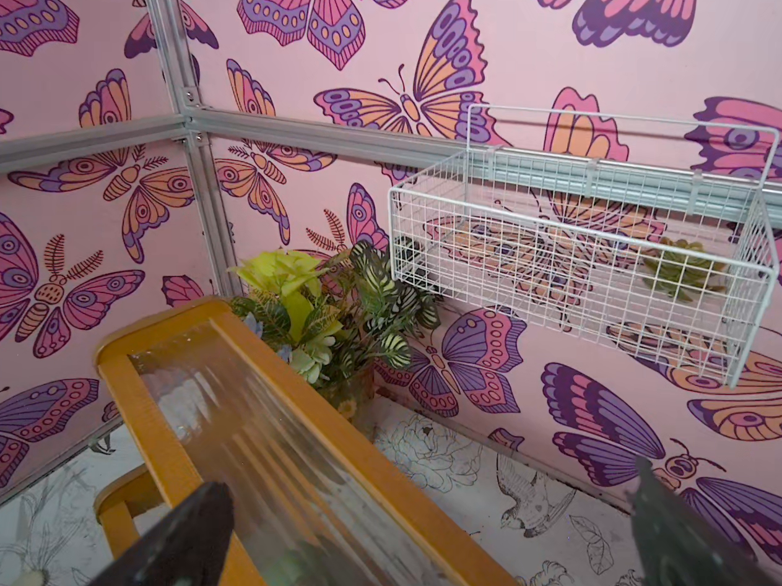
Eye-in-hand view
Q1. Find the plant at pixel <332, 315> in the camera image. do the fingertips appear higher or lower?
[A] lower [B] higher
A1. [A]

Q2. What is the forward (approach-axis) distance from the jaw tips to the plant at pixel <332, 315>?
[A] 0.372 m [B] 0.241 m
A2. [A]

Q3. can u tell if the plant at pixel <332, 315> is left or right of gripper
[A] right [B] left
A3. [B]

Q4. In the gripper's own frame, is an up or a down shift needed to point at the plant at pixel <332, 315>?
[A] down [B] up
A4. [A]

